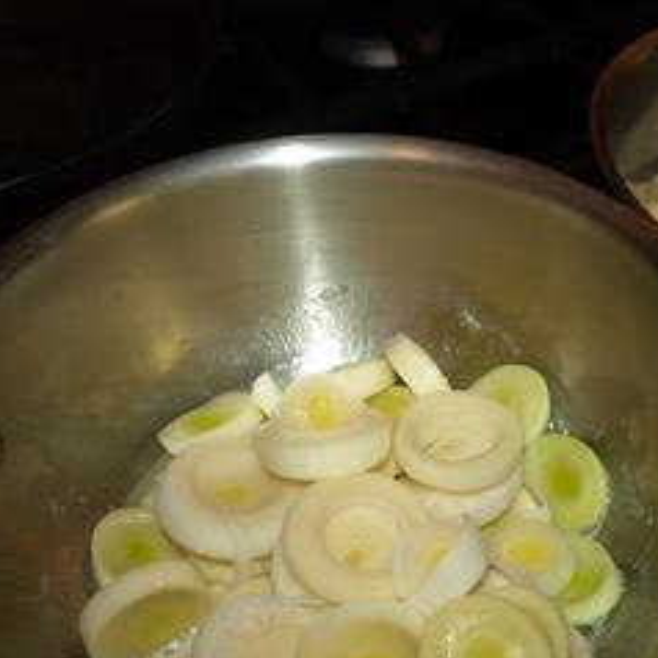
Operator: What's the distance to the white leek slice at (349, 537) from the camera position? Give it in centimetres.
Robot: ~44.4 centimetres
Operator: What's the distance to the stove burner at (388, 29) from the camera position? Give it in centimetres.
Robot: ~56.5 centimetres
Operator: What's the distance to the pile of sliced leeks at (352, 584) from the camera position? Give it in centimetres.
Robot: ~42.9 centimetres
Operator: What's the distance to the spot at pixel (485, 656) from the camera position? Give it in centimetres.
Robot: ~41.1 centimetres
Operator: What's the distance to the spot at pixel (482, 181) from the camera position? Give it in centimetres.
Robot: ~44.9 centimetres
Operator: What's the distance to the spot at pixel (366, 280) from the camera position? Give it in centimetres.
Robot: ~48.5 centimetres
